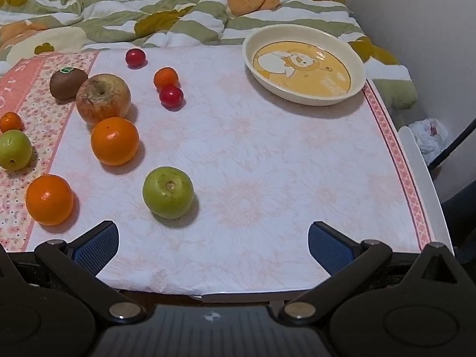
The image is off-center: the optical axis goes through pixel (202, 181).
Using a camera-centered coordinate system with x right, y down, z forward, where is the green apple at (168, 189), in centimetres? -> -4.1, 3.5, 28.1
